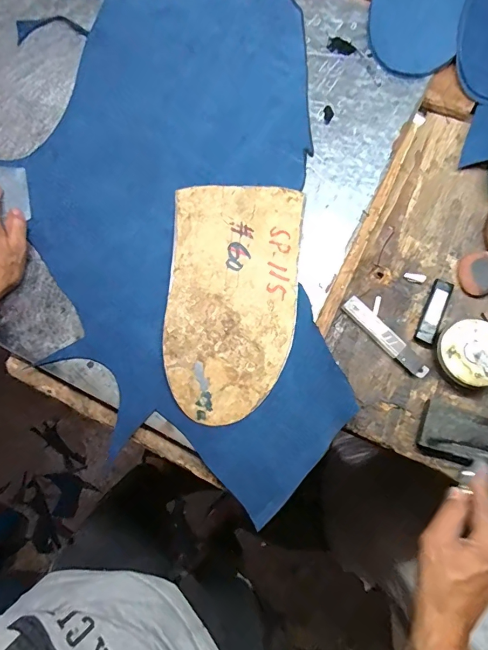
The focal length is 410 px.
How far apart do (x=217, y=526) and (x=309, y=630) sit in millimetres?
383

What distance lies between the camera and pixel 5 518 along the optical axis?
129.2 centimetres

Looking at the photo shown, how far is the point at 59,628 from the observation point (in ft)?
1.115

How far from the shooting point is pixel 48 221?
0.514 meters

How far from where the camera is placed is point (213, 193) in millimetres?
508

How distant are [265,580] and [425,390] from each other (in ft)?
3.449

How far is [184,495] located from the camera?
1.290m

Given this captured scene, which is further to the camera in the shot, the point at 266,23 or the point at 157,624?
the point at 266,23

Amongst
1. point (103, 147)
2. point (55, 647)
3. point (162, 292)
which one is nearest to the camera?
point (55, 647)

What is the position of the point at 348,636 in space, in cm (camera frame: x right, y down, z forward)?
(28.8, 85.7, 113.5)

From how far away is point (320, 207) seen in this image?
0.500 m

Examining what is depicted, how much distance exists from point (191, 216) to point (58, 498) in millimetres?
1207

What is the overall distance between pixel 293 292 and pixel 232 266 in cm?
7.6

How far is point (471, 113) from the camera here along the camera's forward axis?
0.532m

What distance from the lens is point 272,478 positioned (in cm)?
42.5

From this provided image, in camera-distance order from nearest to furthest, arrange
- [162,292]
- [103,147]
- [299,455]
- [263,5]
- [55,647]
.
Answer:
[55,647] → [299,455] → [162,292] → [103,147] → [263,5]

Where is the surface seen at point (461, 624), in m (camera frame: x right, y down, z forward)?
(0.187, 0.258, 0.355)

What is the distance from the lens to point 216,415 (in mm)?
430

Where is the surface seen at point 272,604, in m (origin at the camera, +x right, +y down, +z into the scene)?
(0.084, 0.822, 1.212)

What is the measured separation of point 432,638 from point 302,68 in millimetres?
648

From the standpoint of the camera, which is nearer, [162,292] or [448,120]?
[162,292]

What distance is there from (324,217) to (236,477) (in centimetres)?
31.3

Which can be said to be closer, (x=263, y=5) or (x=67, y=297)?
(x=67, y=297)
